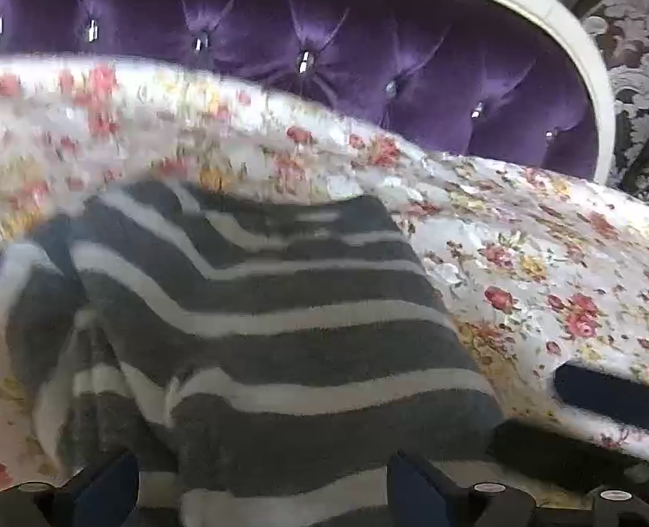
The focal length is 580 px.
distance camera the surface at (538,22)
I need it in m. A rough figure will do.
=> About 0.54 metres.
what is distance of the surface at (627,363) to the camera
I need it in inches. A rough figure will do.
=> About 14 inches.
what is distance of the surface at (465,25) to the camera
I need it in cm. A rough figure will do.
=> About 52 centimetres.
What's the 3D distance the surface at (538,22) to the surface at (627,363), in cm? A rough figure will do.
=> About 37 centimetres.
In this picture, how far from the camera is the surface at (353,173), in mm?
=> About 450 millimetres.
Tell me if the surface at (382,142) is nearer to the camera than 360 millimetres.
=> No.
